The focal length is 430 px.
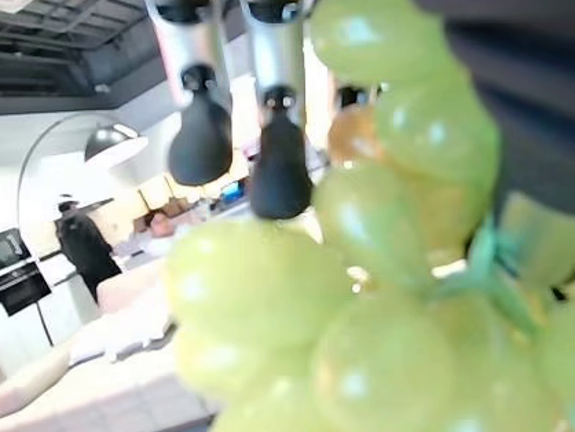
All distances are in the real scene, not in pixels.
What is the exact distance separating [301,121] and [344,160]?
0.02 metres

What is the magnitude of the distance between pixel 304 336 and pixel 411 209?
0.03m

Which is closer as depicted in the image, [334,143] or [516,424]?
[516,424]

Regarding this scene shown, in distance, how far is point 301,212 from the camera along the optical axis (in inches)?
3.20

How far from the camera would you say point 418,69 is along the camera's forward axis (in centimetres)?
6.6

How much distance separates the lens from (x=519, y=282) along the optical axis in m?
0.07

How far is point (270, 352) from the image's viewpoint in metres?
0.05

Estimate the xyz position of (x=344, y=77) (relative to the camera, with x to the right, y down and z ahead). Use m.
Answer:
(0.011, -0.026, 0.080)

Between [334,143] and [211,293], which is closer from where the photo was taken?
[211,293]

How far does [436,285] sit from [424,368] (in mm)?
15

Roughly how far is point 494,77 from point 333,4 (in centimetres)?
3.4

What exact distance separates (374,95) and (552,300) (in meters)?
0.05

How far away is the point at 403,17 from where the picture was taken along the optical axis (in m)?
0.06

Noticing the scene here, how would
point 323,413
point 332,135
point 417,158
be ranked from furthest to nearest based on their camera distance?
point 332,135 > point 417,158 > point 323,413

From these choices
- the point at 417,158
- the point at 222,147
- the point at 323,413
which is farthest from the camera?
the point at 222,147

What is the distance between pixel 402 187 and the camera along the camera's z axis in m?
0.07

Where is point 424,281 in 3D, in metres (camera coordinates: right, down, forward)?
(0.023, 0.011, 0.071)

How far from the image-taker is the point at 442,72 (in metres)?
0.06

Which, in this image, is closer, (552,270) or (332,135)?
(552,270)

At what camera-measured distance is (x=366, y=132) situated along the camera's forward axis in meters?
0.08

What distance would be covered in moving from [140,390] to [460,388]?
2047mm

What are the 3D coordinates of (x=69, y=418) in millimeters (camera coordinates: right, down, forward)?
(-950, 889, 1981)

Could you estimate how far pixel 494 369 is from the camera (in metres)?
0.07
